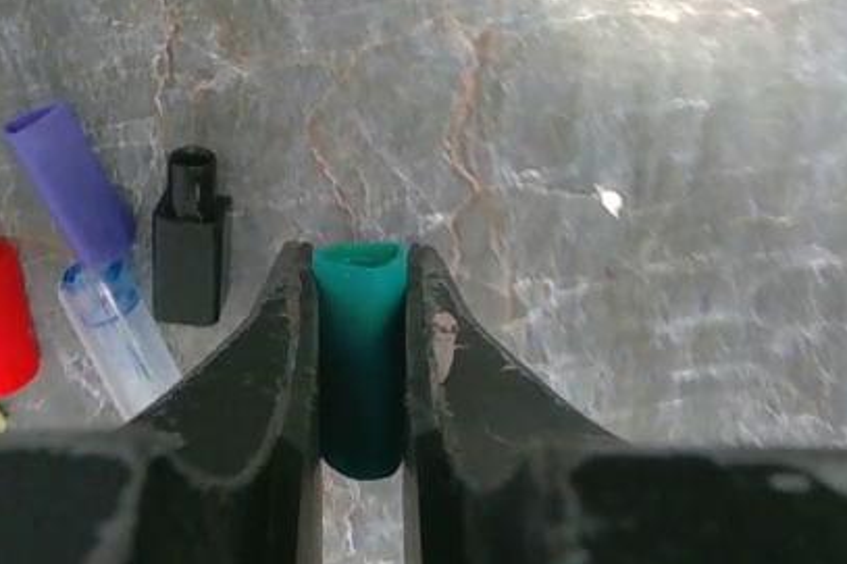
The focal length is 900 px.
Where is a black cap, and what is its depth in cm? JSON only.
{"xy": [192, 259], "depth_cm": 16.6}
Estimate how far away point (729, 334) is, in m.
0.182
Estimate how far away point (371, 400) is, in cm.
11.4
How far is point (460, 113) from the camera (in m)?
0.163
